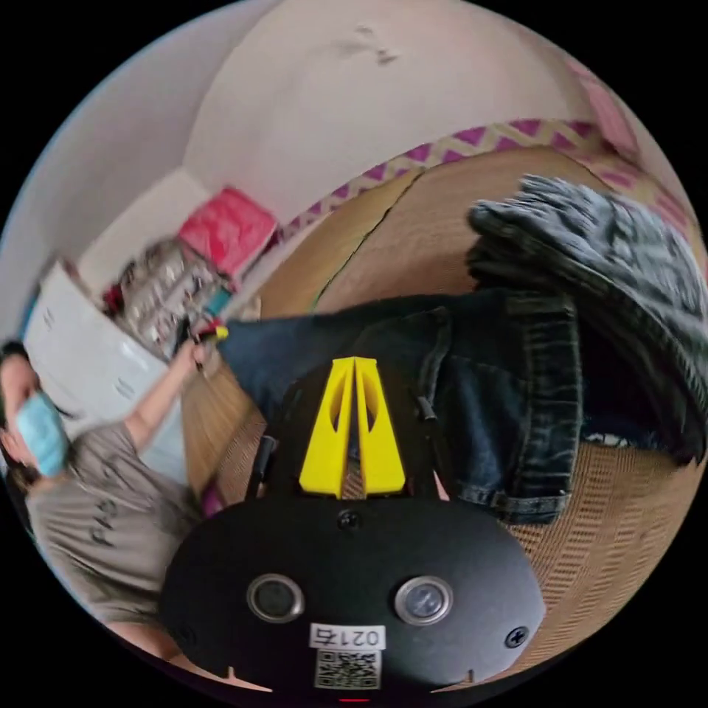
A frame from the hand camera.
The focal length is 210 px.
Is the spot at pixel (x=408, y=290) less than 56 cm away from where the picture was taken? (yes/no)

yes

Can you tell how far the spot at pixel (x=218, y=249) is from the camera? A rough figure will do.

about 234 cm

Depth reading at the spot at pixel (x=236, y=262)? A rough figure will do.

about 250 cm

I want to know how far the spot at pixel (x=223, y=205) is from the spot at pixel (x=239, y=248). A rough figure will do.

about 83 cm

